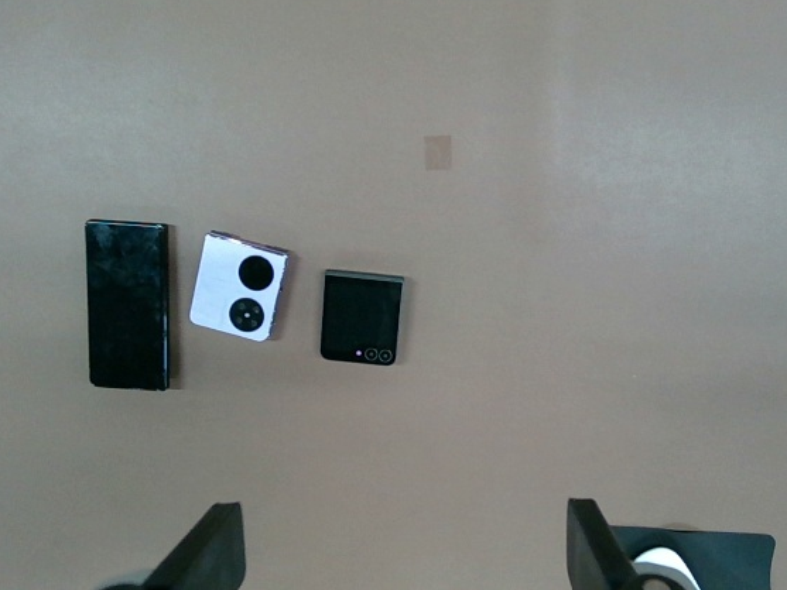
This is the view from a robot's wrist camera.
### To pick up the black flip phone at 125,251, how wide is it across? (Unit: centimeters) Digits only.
7.3

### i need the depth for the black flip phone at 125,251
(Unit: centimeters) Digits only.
49.4

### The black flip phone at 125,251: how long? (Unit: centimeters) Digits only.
15.6

